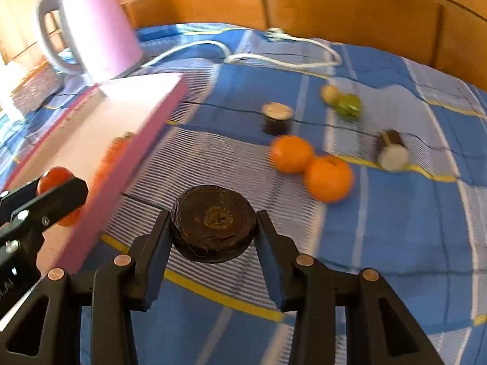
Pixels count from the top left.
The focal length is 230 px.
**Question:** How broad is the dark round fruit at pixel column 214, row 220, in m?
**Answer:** about 0.039 m

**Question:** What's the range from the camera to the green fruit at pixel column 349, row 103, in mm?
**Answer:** about 222 mm

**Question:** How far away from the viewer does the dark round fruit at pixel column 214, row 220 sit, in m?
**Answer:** about 0.104 m

